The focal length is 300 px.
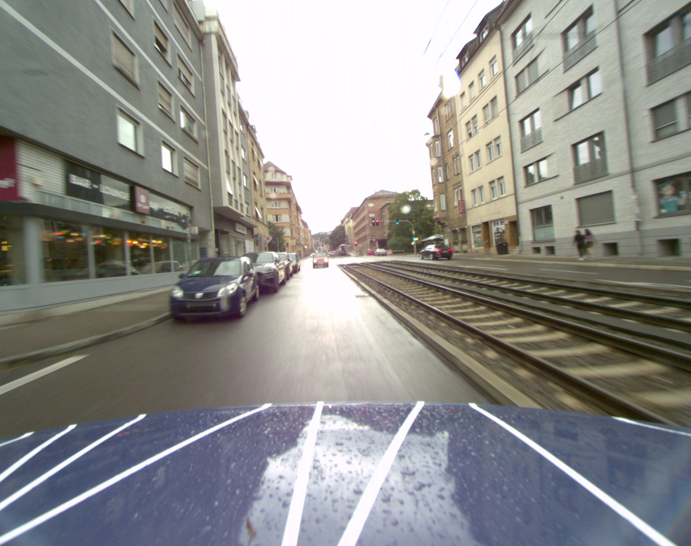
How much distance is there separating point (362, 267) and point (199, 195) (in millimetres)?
15825

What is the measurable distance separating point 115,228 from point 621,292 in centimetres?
1458

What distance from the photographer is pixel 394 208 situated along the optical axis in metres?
74.8

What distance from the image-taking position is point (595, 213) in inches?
734

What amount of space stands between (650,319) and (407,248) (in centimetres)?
6443

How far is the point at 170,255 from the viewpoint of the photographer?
12.6 metres

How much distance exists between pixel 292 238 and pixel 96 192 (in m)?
62.0

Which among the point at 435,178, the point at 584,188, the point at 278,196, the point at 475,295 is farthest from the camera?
the point at 278,196

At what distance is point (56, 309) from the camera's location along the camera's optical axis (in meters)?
6.86

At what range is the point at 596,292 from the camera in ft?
29.4

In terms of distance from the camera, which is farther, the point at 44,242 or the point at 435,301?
the point at 435,301

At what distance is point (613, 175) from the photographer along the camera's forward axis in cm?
1701

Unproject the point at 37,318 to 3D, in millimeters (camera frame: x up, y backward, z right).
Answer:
(-1058, -6368, -7158)

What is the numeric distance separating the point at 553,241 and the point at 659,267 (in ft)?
28.1

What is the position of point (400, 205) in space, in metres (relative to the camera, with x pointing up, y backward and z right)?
(16.39, -72.54, 12.87)

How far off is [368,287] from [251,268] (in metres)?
5.30

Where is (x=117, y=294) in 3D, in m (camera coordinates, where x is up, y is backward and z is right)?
(-0.70, -9.05, -7.40)

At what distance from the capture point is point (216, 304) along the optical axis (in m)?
6.46

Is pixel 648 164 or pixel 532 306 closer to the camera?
pixel 532 306

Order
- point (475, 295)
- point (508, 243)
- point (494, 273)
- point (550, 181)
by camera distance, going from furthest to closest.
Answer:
point (508, 243) → point (550, 181) → point (494, 273) → point (475, 295)

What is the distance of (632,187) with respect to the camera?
16.2 m

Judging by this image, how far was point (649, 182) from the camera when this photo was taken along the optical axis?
15405 mm

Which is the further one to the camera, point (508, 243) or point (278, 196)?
point (278, 196)
